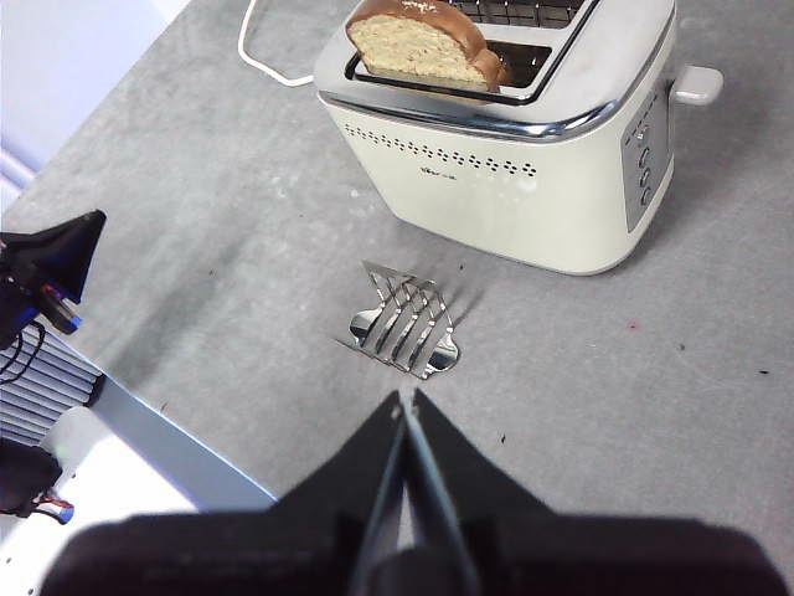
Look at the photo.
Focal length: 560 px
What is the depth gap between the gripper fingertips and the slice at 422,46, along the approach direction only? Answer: 29 centimeters
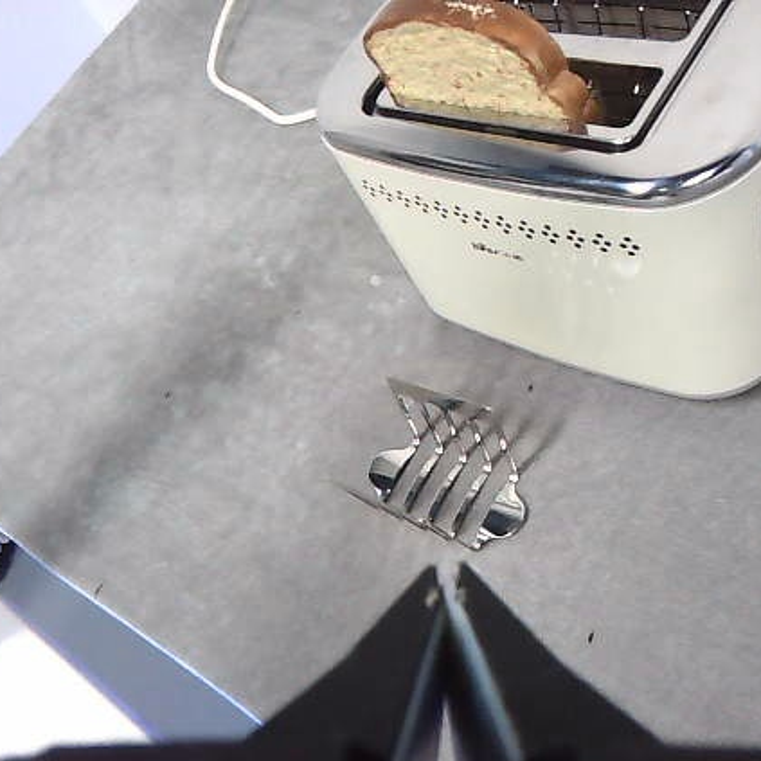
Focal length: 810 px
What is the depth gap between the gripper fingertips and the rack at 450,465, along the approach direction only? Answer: 37 centimeters
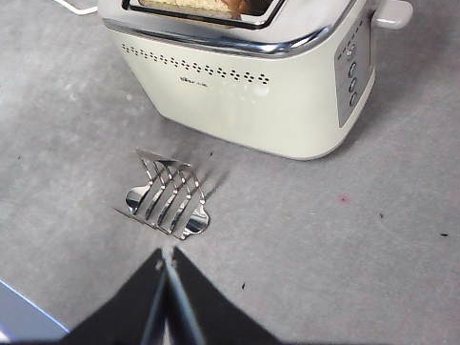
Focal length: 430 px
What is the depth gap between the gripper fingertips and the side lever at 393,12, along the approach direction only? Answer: 28 centimeters
